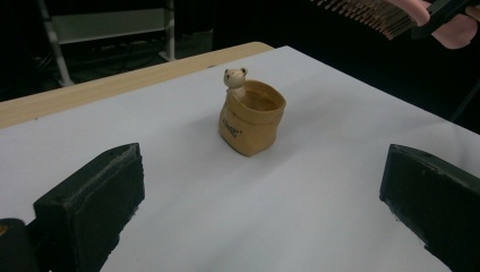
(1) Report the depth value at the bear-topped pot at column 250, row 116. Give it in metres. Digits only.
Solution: 0.297
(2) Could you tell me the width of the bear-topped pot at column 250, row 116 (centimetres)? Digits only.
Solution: 7.9
